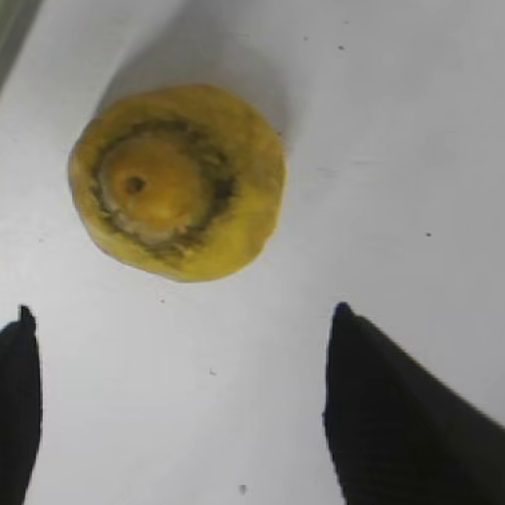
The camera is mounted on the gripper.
Input: What vertical offset, in the gripper frame, lies between the pear located at <178, 182> and the gripper's approach axis?
Output: 0.007 m up.
Input: Compute the distance along the gripper's forward axis from the finger tips to the pear located at <178, 182>.
A) 0.076 m B) 0.162 m
Output: A
